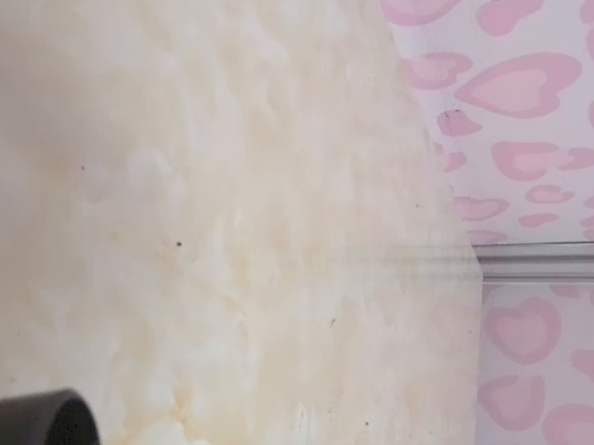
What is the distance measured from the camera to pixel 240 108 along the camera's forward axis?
0.640 feet

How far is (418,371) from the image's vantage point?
1.364 feet

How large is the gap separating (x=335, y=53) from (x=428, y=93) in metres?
0.221

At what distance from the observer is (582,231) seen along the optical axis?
2.217 ft

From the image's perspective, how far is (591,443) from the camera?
2.171 ft

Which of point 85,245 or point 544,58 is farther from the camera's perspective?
point 544,58

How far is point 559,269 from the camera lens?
70.6 cm

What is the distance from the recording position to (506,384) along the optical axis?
706mm

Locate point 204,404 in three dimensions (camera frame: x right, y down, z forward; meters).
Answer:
(-0.028, 0.049, 0.168)

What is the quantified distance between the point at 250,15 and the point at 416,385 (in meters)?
0.278

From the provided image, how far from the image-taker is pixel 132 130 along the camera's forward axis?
14.3cm

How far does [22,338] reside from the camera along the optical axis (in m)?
0.107

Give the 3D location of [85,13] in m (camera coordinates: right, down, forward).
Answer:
(-0.047, -0.043, 0.129)

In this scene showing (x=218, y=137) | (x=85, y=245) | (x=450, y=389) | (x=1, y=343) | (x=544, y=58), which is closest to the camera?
(x=1, y=343)

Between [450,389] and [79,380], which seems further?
[450,389]

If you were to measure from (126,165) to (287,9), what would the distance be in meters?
0.115

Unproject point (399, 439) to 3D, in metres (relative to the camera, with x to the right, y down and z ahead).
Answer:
(0.058, 0.123, 0.370)

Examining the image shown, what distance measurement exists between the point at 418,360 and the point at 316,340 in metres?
0.185

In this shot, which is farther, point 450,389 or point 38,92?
point 450,389

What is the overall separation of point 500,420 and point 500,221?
0.671 ft

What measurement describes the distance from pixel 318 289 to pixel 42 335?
154mm

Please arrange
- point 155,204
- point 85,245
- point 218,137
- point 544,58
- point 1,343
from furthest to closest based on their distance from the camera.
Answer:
point 544,58 → point 218,137 → point 155,204 → point 85,245 → point 1,343

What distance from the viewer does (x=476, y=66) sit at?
1.491ft
